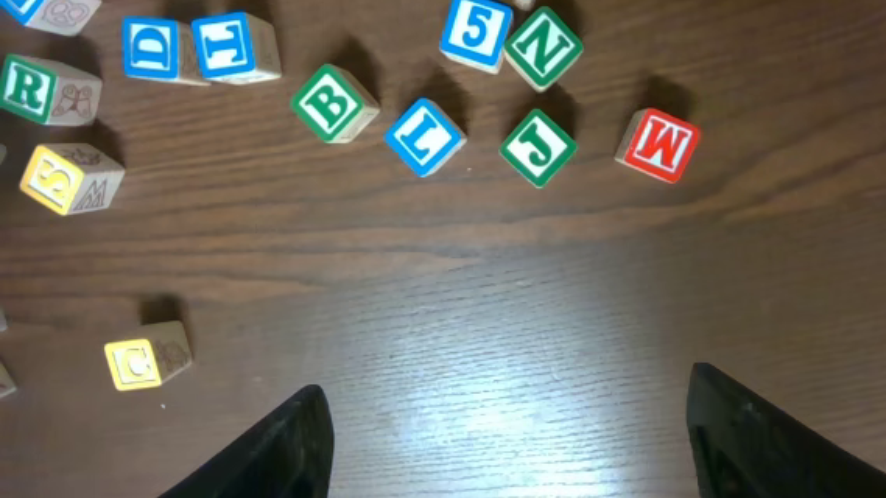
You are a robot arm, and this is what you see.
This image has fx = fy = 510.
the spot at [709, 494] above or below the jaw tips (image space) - Below.
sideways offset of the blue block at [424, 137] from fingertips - Left 1.5 inches.
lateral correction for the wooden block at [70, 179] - Left.
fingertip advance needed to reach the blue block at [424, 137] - 7.3 inches.
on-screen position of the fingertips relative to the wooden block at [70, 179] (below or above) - Below.
